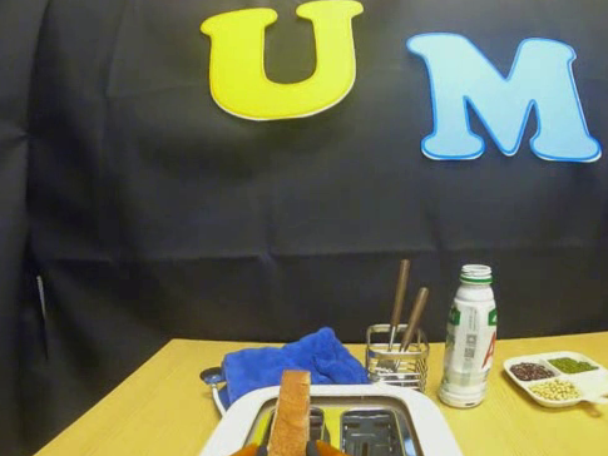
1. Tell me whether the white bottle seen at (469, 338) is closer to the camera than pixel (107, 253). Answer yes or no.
yes
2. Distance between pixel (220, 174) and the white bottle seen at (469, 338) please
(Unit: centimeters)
I'd say 52.9 centimeters.
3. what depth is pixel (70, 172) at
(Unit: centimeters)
Estimated at 78.0 centimeters.
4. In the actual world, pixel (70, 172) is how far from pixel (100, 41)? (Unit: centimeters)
Around 36.0 centimeters.
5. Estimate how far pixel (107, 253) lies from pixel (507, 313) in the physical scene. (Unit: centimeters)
Straight line: 80.4 centimeters.
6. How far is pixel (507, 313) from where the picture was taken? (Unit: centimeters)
The depth is 68.8 centimeters.
